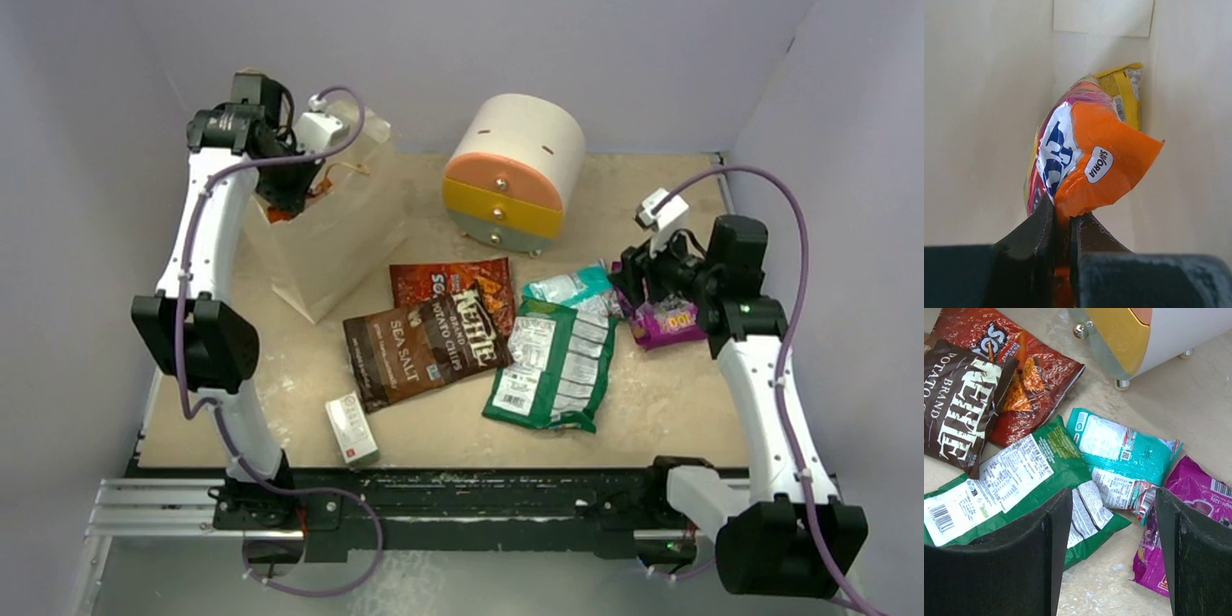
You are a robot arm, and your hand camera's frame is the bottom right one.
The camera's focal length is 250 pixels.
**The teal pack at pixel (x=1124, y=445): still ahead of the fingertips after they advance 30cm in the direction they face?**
No.

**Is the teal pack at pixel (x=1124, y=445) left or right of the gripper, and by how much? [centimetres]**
1.4 to the right

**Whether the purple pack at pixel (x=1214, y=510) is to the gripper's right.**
Yes.

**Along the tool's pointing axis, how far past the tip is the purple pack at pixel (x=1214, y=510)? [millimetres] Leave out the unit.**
74

